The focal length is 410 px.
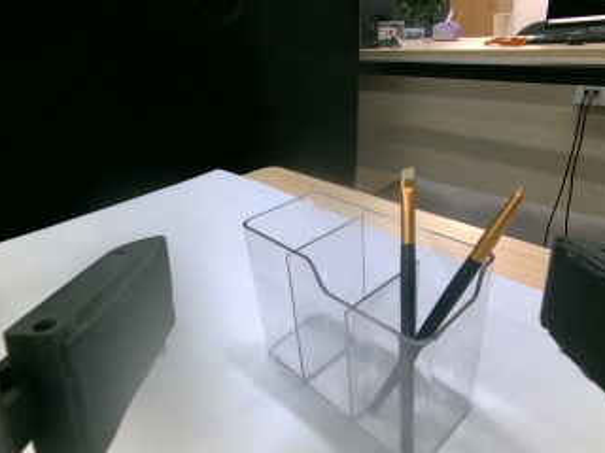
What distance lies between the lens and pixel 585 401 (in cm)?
22.6

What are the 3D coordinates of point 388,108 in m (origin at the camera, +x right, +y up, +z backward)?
(0.347, 0.475, -1.632)

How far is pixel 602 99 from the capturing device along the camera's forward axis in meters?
1.10

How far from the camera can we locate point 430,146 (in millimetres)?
1562

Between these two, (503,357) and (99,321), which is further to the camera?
(503,357)

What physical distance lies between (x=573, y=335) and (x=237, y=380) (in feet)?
0.75

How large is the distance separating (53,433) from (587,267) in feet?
0.31

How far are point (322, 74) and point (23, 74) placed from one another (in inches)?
32.86

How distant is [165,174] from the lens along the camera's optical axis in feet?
4.70

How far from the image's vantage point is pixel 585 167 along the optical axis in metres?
1.20

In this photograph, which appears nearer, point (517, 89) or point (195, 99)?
point (517, 89)

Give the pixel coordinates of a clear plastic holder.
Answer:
(365, 316)

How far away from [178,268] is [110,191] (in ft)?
3.44

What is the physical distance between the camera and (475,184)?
1.48m

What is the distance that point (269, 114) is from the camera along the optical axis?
1614 mm

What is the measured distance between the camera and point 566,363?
0.25 meters

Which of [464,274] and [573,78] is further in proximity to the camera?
[573,78]

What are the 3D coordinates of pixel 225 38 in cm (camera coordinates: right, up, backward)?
(-27.0, 66.7, -146.2)
